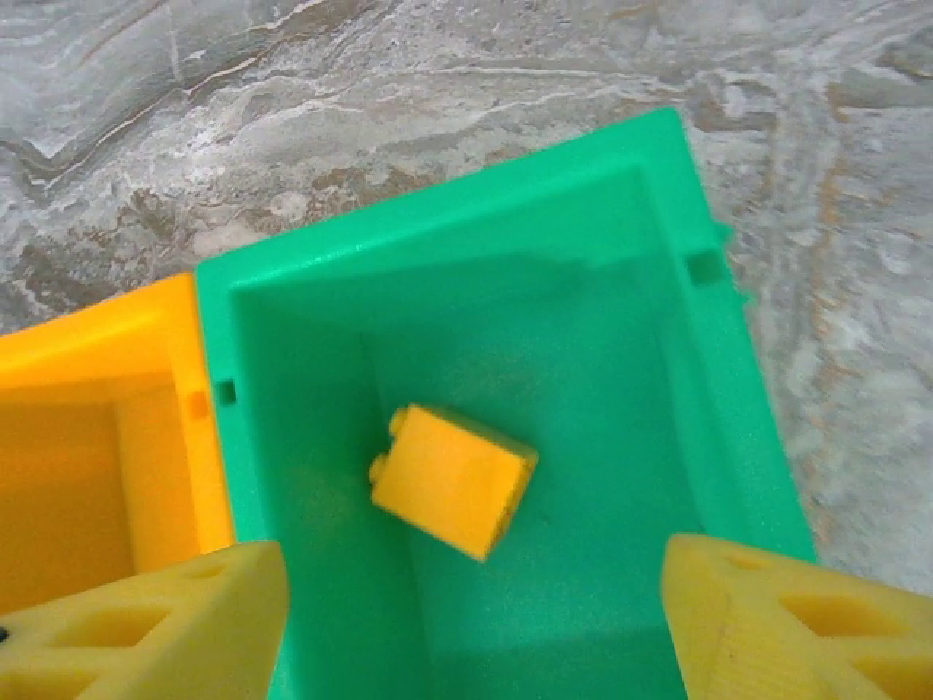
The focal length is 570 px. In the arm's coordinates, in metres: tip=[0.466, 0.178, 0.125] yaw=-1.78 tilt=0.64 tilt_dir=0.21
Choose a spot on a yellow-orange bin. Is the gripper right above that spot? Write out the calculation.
Yellow-orange bin: pixel (88, 438)
Spot straight below the gripper: (563, 496)
Gap right in the image ≈ -0.187 m
Gap up in the image ≈ 0.021 m
Image right, in the arm's axes = (cos(yaw), sin(yaw)) = (cos(-1.78), sin(-1.78)) = (-0.208, -0.978)
Image up, in the arm's axes = (-sin(yaw), cos(yaw)) = (0.978, -0.208)
Move = gap right × image right + gap up × image up = -0.187 × (-0.208, -0.978) + 0.021 × (0.978, -0.208) = (0.059, 0.179) m
Goal = tip + move = (0.466, 0.178) + (0.059, 0.179) = (0.525, 0.357) m
Length of the move = √(0.059² + 0.179²) = 0.188 m
Lined up (within 0.02 m)? 0.188 ≥ 0.02, so no
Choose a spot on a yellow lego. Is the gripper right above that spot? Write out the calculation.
Yellow lego: pixel (452, 479)
Spot straight below the gripper: (563, 496)
Gap right in the image ≈ -0.026 m
Gap up in the image ≈ 0.008 m
Image right, in the arm's axes = (cos(yaw), sin(yaw)) = (cos(-1.78), sin(-1.78)) = (-0.208, -0.978)
Image up, in the arm's axes = (-sin(yaw), cos(yaw)) = (0.978, -0.208)
Move = gap right × image right + gap up × image up = -0.026 × (-0.208, -0.978) + 0.008 × (0.978, -0.208) = (0.013, 0.024) m
Goal = tip + move = (0.466, 0.178) + (0.013, 0.024) = (0.479, 0.202) m
Length of the move = √(0.013² + 0.024²) = 0.027 m
Lined up (within 0.02 m)? 0.027 ≥ 0.02, so no
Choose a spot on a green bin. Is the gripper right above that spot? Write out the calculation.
Green bin: pixel (613, 365)
Spot straight below the gripper: (563, 496)
Gap right in the image ≈ 0.019 m
Gap up in the image ≈ 0.043 m
Image right, in the arm's axes = (cos(yaw), sin(yaw)) = (cos(-1.78), sin(-1.78)) = (-0.208, -0.978)
Image up, in the arm's axes = (-sin(yaw), cos(yaw)) = (0.978, -0.208)
Move = gap right × image right + gap up × image up = 0.019 × (-0.208, -0.978) + 0.043 × (0.978, -0.208) = (0.038, -0.028) m
Goal = tip + move = (0.466, 0.178) + (0.038, -0.028) = (0.504, 0.150) m
Length of the move = √(0.038² + (-0.028)²) = 0.047 m
Lined up (within 0.02 m)? 0.047 ≥ 0.02, so no
